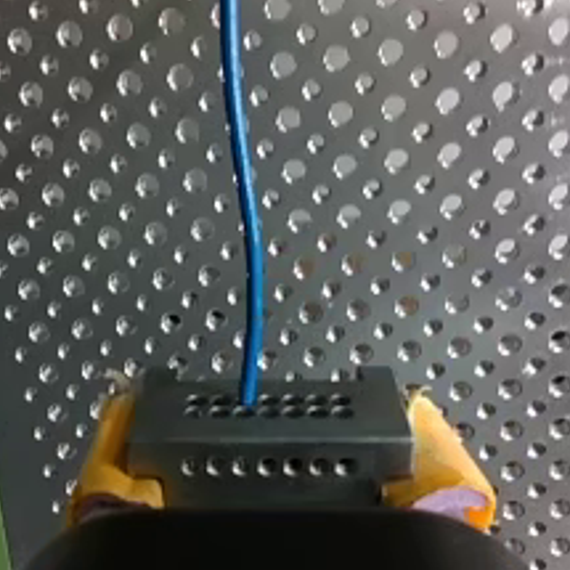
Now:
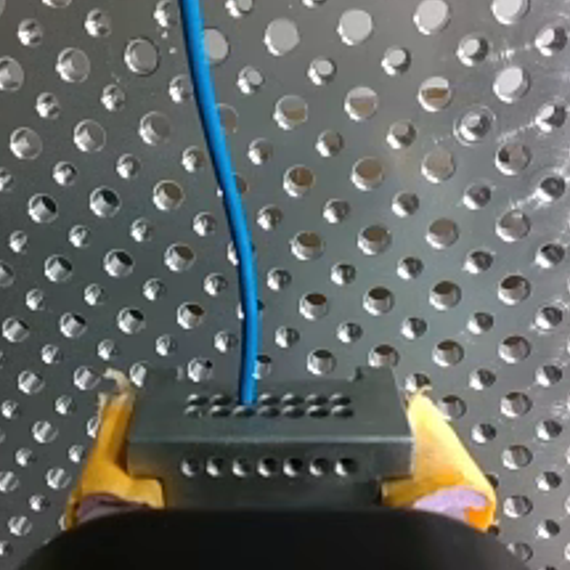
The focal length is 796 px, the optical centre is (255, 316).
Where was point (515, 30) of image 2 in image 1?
[562, 309]
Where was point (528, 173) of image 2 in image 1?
out of view
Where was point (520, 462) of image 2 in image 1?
out of view
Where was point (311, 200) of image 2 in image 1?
hidden
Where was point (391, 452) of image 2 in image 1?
moved
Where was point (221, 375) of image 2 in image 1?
hidden
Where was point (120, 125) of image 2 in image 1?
[290, 354]
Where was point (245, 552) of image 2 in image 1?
on the gripper
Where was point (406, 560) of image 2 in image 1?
on the gripper
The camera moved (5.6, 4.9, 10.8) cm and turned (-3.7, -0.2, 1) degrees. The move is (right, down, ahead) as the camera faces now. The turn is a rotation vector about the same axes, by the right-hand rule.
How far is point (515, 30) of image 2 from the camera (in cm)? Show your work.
In image 1: (562, 309)
Lens distortion: small
Without the rotation = (562, 309) rotated by (3.7, 0.2, -1) degrees = (565, 252)
Disparity in y = 252 − 30 = 222 px
Pixels from centre = 252 − 316 = -64 px
Depth = (focal length × move down − pixels from centre × move ahead) / disparity = (796 × 4.9 − (-64) × 10.8) / 222 = (3900.4 − (-691.2)) / 222 = 4591.6 / 222 = 20.7 cm
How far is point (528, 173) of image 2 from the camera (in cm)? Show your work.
In image 1: out of view, so can't triangulate
Estimated depth ≈ 22.7 cm
